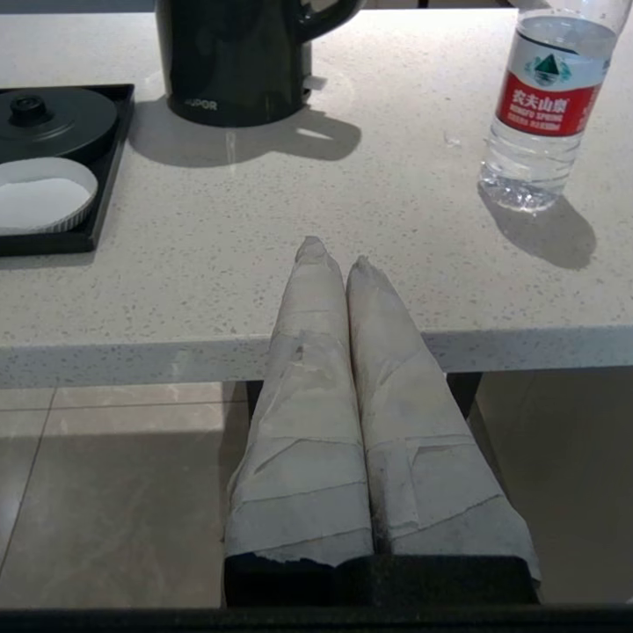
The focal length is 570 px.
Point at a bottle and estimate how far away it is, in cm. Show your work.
Location: (568, 29)
Opposite edges: (503, 88), (591, 109)
Span in pixels = √((591 - 503)² + (109 - 88)²) = 90 px
Physical span ≈ 5.7 cm
Distance from the camera = focal length × physical span / span in pixels = 570 × 5.7 / 90 = 36.1 cm
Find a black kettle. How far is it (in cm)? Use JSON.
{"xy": [236, 51], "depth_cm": 46.4}
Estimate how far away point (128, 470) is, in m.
1.232
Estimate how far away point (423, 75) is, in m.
0.575
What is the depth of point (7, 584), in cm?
107.5
